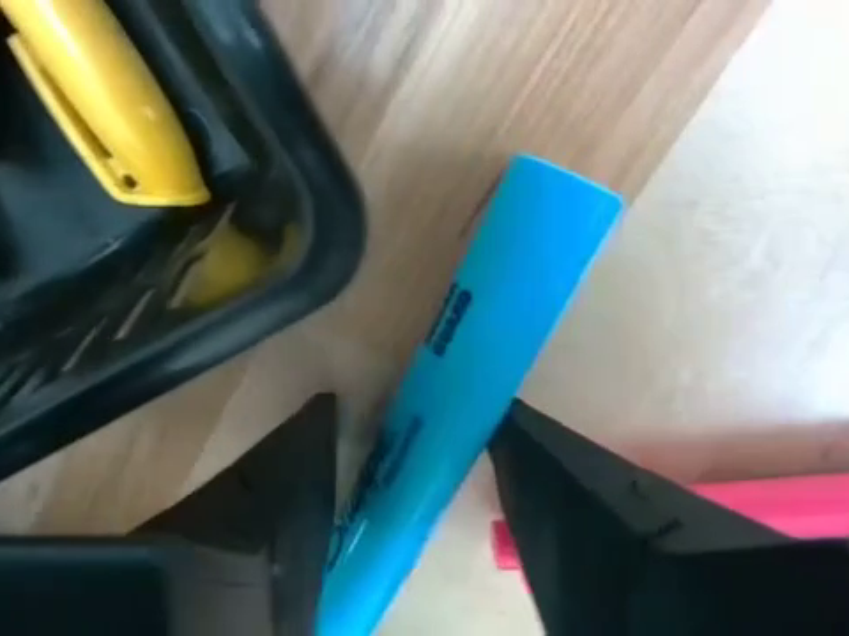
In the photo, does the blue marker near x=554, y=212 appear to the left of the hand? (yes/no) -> no
